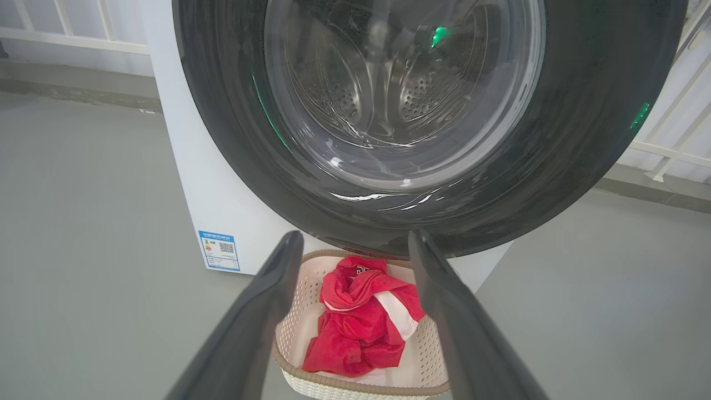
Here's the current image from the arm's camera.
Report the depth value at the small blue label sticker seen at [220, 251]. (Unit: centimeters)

55.7

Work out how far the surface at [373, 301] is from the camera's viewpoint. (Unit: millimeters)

447

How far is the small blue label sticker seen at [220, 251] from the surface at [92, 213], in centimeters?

42.8

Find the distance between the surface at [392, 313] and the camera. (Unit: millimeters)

438

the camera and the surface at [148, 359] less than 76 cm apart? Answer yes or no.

Yes

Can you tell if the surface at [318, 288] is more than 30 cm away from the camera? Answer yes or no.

Yes

